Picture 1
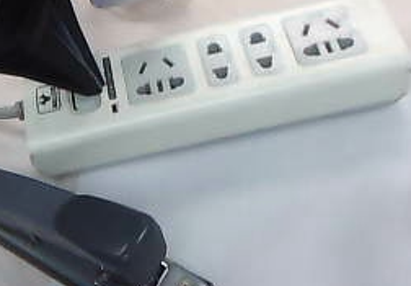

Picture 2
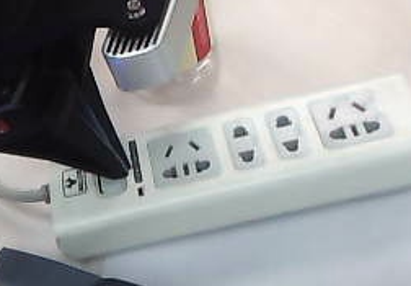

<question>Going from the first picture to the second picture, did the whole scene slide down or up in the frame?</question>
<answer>down</answer>
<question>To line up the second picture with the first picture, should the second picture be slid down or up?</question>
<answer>up</answer>
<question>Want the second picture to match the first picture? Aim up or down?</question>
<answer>down</answer>
